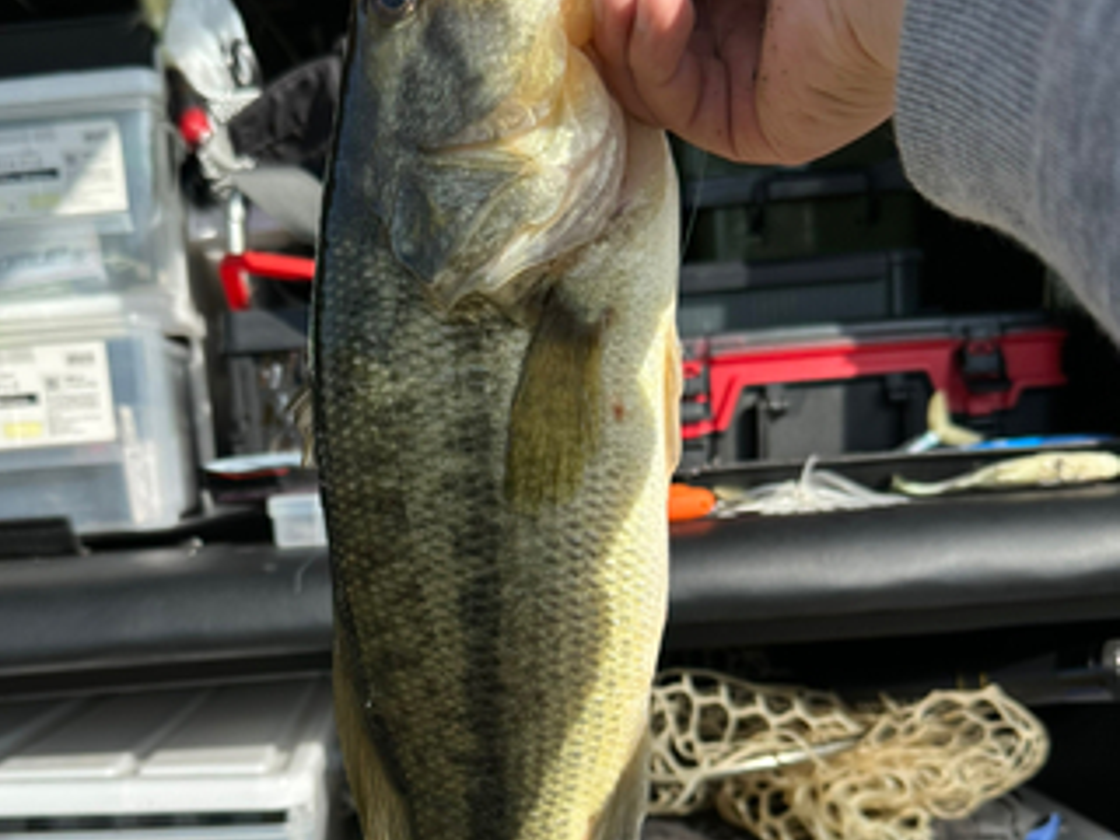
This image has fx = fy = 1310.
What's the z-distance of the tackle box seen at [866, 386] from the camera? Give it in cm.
61.7 cm
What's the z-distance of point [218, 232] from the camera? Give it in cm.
62.8 cm
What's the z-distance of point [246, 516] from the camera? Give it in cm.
56.3 cm
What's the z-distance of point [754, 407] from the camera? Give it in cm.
61.5 cm
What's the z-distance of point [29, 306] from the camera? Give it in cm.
52.3 cm
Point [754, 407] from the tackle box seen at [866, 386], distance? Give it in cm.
5.4 cm
